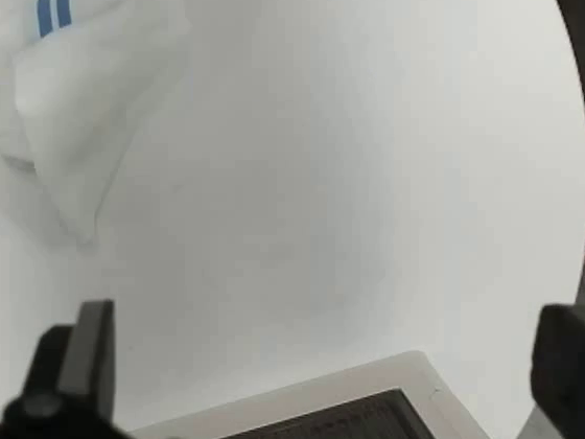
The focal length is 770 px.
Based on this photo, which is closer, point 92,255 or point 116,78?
point 116,78

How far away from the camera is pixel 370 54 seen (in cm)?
61.4

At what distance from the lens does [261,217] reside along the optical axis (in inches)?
25.14

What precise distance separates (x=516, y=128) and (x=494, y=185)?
0.161 ft

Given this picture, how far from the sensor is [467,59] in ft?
2.06

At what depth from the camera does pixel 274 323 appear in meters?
0.67

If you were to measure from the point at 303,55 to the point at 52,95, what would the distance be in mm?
201

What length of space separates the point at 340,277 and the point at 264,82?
0.594 feet

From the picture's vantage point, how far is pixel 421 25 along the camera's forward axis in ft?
2.02

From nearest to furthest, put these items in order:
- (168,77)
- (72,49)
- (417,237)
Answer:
(72,49), (168,77), (417,237)

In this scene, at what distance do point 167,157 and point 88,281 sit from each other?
0.13 m

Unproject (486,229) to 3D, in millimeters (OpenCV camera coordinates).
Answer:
(160, 9, 677)

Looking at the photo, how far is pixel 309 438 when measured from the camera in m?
0.63

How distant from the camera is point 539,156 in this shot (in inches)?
26.13

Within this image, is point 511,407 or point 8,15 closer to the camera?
point 8,15

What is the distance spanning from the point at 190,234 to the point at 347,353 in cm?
18.2

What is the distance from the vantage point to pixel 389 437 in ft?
2.02

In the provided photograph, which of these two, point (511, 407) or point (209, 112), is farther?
point (511, 407)

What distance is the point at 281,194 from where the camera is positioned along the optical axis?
0.64 meters

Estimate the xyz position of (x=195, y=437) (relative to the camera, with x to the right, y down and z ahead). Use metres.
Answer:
(-0.083, 0.189, 0.652)

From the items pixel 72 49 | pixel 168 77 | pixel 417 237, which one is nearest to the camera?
pixel 72 49

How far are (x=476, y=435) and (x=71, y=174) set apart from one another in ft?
1.21

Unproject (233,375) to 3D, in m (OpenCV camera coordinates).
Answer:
(-0.053, 0.140, 0.681)
